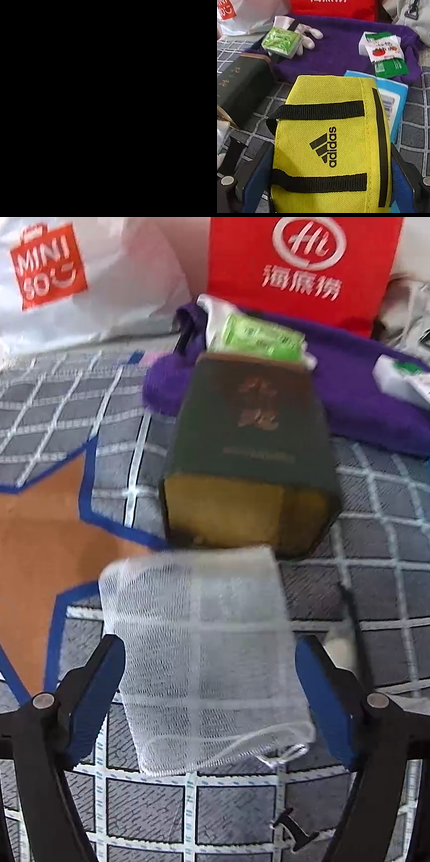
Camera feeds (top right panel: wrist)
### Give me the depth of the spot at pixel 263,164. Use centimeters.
9.2 centimeters from the camera.

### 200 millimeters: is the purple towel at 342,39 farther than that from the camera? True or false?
true

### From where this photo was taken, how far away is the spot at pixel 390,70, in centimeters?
Roughly 27.0 centimeters from the viewpoint.

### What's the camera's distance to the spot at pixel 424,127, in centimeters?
23.8 centimeters.

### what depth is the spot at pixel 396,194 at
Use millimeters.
83 millimeters.

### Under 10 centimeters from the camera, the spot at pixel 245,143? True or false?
false

